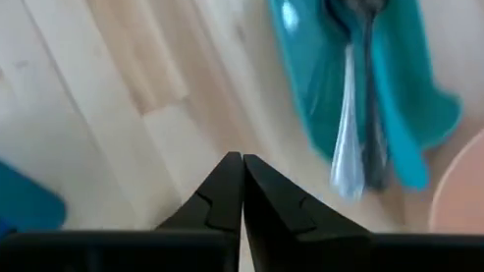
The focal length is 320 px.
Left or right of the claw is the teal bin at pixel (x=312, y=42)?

right

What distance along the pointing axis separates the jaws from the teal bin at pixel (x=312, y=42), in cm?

approximately 16.3 cm

